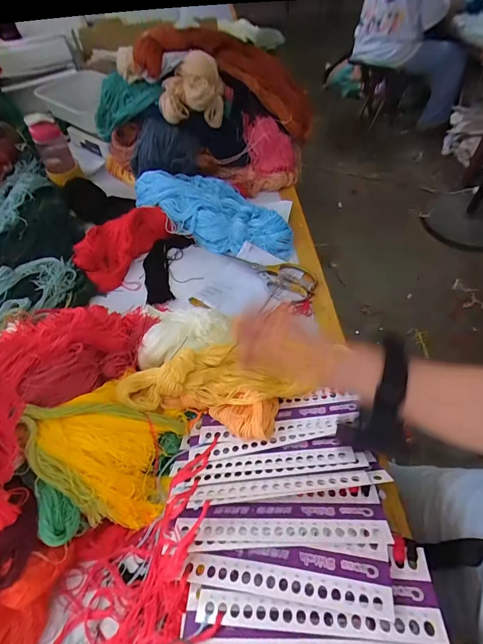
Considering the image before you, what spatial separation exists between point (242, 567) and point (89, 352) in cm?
35.5

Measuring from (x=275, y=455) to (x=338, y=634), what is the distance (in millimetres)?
189

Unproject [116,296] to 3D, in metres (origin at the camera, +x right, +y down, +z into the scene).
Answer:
(-0.261, -0.053, 0.764)

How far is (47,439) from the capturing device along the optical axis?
455 millimetres

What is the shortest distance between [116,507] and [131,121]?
2.951 ft

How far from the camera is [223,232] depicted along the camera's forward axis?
2.676 ft

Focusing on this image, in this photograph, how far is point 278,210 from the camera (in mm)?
950

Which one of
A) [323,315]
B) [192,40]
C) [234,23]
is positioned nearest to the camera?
[323,315]

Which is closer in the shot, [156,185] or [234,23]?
[156,185]

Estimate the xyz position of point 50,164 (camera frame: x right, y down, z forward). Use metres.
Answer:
(-0.495, -0.406, 0.946)

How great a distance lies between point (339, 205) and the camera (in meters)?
2.367

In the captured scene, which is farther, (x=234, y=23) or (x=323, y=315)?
(x=234, y=23)

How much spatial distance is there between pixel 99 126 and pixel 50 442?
2.899ft

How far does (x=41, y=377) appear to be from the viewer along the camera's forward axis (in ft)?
1.540

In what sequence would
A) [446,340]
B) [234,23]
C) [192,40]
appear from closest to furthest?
[192,40] → [446,340] → [234,23]

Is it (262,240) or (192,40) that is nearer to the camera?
(262,240)

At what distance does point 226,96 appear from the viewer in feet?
3.100

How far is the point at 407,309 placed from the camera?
5.238ft

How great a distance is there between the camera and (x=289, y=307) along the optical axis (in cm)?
71.2

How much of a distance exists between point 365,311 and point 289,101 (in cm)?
94.3

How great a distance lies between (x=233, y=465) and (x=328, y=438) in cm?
13.4

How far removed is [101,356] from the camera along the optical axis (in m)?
0.578

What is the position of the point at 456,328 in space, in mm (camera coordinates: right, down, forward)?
(915, 28, 1558)
